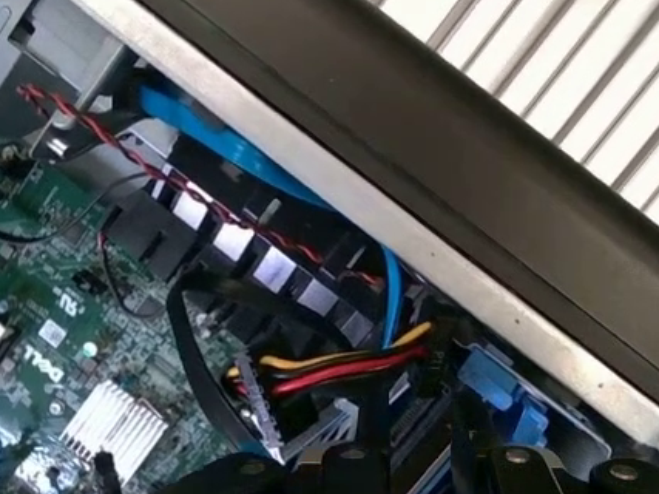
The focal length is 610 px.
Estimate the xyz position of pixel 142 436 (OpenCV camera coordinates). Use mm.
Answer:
(-101, 103, 339)

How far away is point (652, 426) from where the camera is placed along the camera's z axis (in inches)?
6.09

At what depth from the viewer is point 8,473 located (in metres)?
0.362

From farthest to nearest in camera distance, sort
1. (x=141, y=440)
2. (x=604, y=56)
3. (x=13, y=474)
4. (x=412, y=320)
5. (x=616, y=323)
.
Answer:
(x=13, y=474) > (x=141, y=440) > (x=604, y=56) > (x=412, y=320) > (x=616, y=323)

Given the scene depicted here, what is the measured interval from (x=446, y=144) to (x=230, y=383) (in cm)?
8.2

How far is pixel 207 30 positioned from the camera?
16.2 cm

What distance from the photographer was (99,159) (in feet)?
1.135

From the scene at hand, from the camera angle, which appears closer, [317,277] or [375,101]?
[375,101]

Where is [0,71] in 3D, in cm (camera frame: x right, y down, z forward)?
(-12.9, -6.9, 24.8)

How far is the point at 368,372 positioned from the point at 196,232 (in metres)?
0.126

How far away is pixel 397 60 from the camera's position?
0.511ft

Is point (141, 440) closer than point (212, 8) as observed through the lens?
No

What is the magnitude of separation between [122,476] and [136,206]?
0.573 ft

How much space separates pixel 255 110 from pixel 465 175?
0.058 meters

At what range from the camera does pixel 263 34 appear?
159 mm

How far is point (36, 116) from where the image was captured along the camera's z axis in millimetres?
281

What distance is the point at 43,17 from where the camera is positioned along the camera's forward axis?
24.3cm

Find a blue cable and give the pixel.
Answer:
(229,152)
